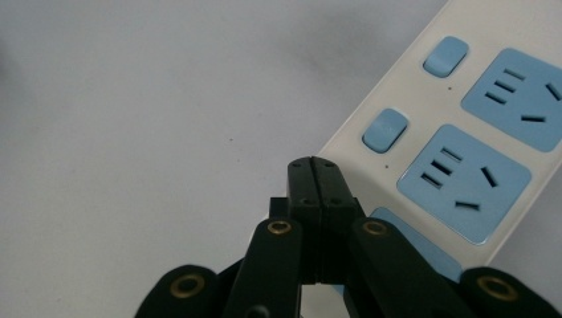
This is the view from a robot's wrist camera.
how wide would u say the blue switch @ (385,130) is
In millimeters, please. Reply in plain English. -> To grasp the blue switch @ (385,130), the gripper must open about 12 mm.
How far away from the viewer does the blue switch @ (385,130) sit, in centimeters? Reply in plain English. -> The blue switch @ (385,130) lies at roughly 11 cm from the camera.
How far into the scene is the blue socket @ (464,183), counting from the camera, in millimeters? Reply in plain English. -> The blue socket @ (464,183) lies at roughly 103 mm from the camera.
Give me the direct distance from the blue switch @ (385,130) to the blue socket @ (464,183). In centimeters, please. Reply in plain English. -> The 3D distance between the blue switch @ (385,130) and the blue socket @ (464,183) comes to 3 cm.
